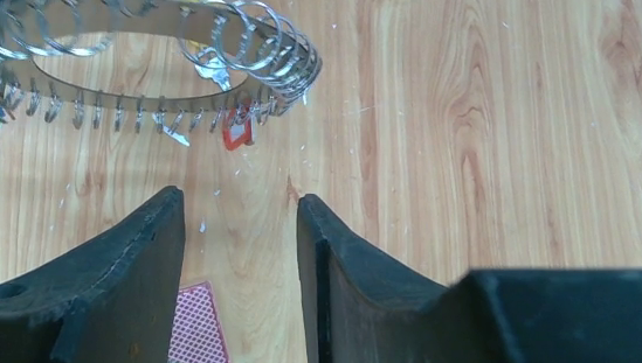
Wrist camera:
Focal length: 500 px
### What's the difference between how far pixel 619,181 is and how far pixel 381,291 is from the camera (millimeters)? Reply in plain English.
Behind pixel 381,291, at a greater camera distance, sits pixel 619,181, by 424 mm.

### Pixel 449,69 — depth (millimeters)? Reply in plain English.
Along the camera's viewing axis, pixel 449,69 is 445 mm out.

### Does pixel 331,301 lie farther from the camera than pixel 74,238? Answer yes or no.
no

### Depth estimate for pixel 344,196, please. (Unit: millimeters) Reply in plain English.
Relative to the camera, pixel 344,196 sits at a depth of 389 mm.

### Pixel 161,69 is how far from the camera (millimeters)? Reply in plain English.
The distance between the lens and pixel 161,69 is 346 mm.

